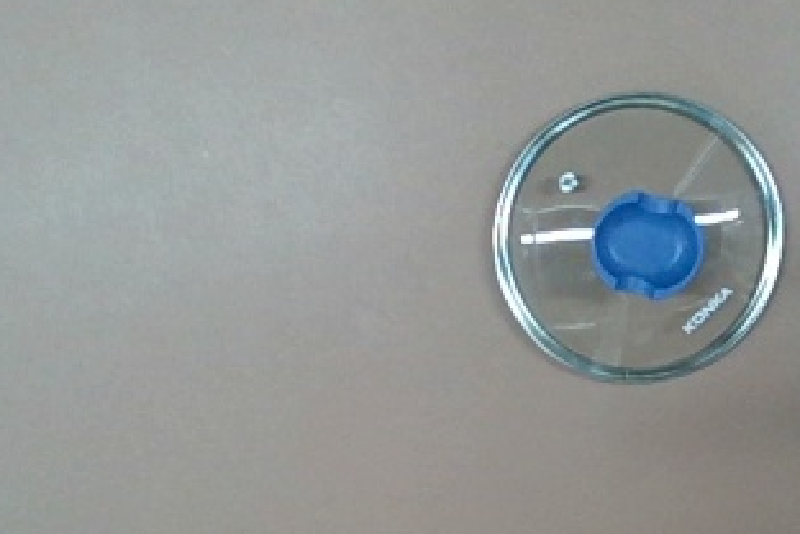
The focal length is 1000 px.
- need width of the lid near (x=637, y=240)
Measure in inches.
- Just about 6.8 inches.
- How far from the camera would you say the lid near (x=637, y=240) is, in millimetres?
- Close to 557 millimetres.
